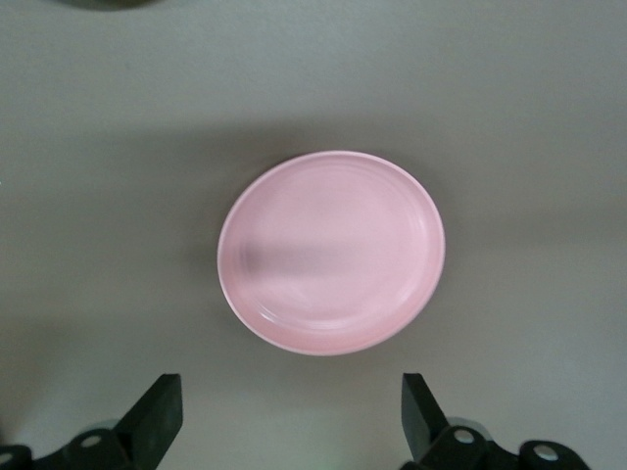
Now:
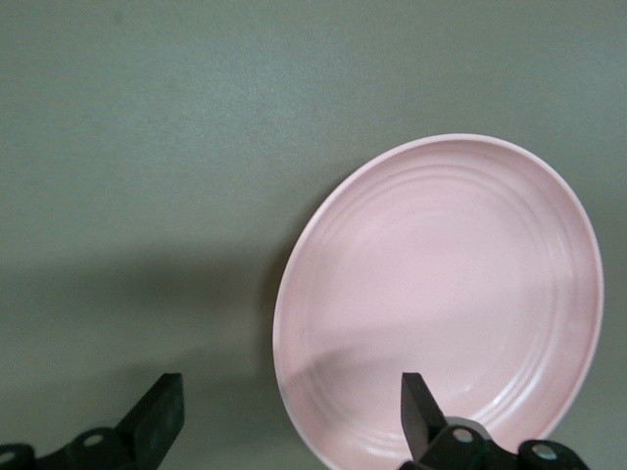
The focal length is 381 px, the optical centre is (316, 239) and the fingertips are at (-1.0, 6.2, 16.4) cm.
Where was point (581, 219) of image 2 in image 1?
[432, 212]
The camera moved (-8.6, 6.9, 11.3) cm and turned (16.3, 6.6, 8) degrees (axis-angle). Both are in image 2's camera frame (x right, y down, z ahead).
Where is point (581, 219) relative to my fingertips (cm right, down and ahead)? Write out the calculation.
Same point in image 1: (432, 212)
Lens distortion: small
With the camera's turn undone = (432, 212) rotated by (-16.3, -6.6, -8) degrees = (389, 308)
Shift in x = 389 − 581 = -192 px
Pixels from centre = 389 − 316 = 73 px
Depth = (focal length × move right − pixels from centre × move ahead) / shift = (381 × (-8.6) − 73 × 11.3) / (-192) = (-3276.6 − 824.9) / (-192) = -4101.5 / (-192) = 21.4 cm
Right of the camera ≈ 15.1 cm
Down from the camera ≈ -1.1 cm
Offset = (right, down, depth) − fingertips = (15.1, -1.1, 21.4) − (-1.0, 6.2, 16.4) = (16.1, -7.3, 5.0) cm
Would closing now pinch that exact spot? no
